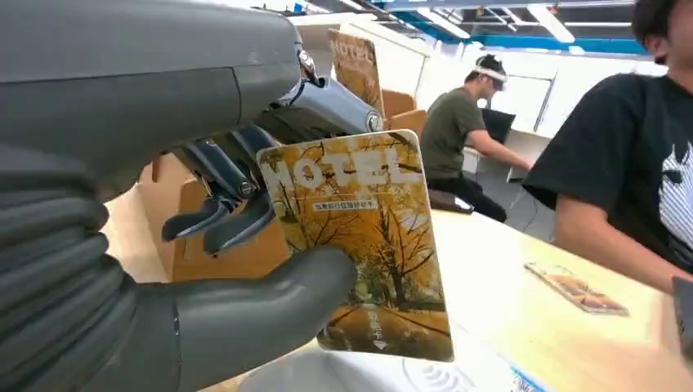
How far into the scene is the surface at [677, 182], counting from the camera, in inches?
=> 20.2
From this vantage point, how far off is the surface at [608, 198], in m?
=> 0.561
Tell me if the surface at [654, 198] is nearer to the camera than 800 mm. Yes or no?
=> yes
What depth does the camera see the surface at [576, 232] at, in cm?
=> 57.8
